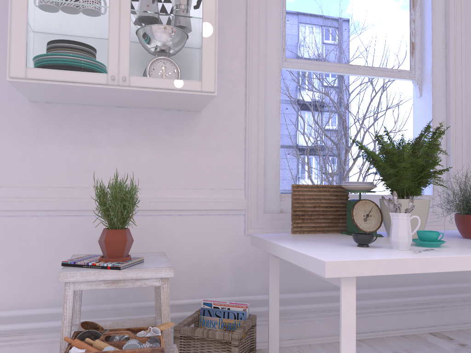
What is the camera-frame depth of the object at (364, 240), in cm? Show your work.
Opposite edges: (352, 237), (377, 236)
Real span parallel to the image plane: about 9.4 cm
Span in pixels = sqrt((377 - 352)^2 + (237 - 236)^2) = 25 px
Focal length: about 410 px
Depth = focal length * real span / span in pixels = 410 * 9.4 / 25 = 154.2 cm
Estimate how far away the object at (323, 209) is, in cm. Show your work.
Opposite edges: (291, 209), (346, 209)
Real span parallel to the image plane: about 26.7 cm
Span in pixels = 346 - 291 = 55 px
Depth = focal length * real span / span in pixels = 410 * 26.7 / 55 = 199.0 cm
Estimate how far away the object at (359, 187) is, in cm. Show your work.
Opposite edges: (341, 186), (376, 186)
Real span parallel to the image plane: about 16.4 cm
Span in pixels = 376 - 341 = 35 px
Depth = focal length * real span / span in pixels = 410 * 16.4 / 35 = 192.1 cm
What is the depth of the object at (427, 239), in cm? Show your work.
Opposite edges: (412, 240), (445, 242)
Real span parallel to the image plane: about 12.7 cm
Span in pixels = sqrt((445 - 412)^2 + (242 - 240)^2) = 33 px
Depth = focal length * real span / span in pixels = 410 * 12.7 / 33 = 157.8 cm
